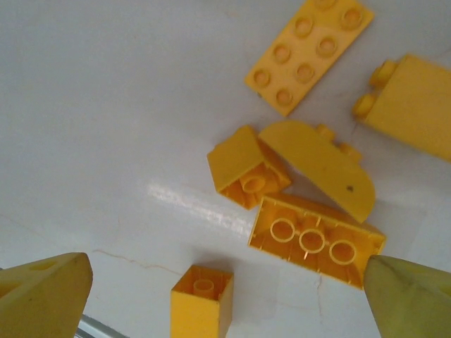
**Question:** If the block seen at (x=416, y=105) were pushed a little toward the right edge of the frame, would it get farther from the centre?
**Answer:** yes

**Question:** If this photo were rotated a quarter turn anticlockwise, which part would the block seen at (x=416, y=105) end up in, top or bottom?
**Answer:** top

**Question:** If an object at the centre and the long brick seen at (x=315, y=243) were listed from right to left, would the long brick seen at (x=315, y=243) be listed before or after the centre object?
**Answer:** before

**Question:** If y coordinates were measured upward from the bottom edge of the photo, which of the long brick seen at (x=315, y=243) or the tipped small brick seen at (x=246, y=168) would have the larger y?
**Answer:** the tipped small brick

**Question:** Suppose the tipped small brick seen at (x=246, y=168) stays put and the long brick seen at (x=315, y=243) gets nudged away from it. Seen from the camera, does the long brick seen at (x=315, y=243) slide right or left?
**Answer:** right

